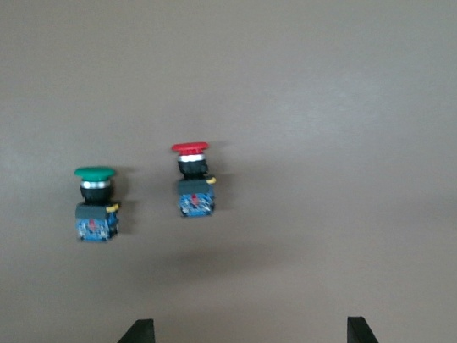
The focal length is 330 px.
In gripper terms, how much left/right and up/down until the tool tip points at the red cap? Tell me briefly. Approximately 7.5 cm left and 9.7 cm up.
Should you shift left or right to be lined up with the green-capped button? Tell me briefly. Hmm, left.
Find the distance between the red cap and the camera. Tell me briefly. Approximately 34.3 cm.
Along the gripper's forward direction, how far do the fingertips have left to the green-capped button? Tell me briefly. Around 19.0 cm to go.
